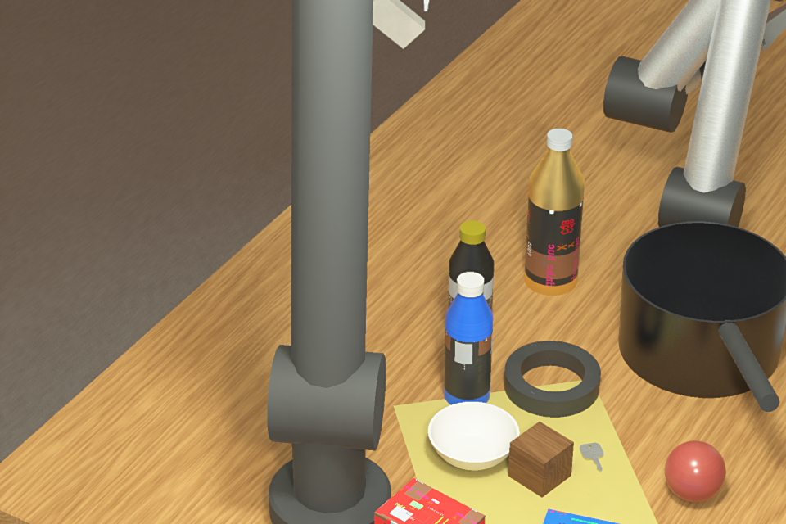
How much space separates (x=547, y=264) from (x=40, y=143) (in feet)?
7.292

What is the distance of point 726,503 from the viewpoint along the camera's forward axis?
2109 millimetres

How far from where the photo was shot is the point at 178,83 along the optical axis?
4567 millimetres

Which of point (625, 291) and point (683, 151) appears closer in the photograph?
point (625, 291)

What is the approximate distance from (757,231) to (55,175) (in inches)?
83.57

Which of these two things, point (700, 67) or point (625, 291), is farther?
point (700, 67)

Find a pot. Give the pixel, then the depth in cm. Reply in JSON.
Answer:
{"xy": [704, 289], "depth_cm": 239.4}

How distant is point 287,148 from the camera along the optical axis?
434.0 centimetres

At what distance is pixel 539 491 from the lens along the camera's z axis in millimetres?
2112

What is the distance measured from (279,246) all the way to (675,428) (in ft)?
1.936

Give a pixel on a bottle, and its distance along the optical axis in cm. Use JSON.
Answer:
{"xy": [554, 219], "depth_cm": 234.1}

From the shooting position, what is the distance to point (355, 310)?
192.7 centimetres

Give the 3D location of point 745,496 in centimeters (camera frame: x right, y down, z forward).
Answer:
(38.8, 25.8, 211.7)

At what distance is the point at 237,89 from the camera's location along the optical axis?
4.546 meters

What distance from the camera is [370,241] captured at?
2.504 m

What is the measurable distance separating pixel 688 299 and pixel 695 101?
0.481 metres

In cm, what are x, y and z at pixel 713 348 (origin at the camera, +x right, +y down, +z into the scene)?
(36.8, 9.9, 220.4)

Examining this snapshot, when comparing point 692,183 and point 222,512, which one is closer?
point 222,512

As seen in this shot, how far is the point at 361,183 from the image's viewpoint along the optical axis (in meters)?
1.870
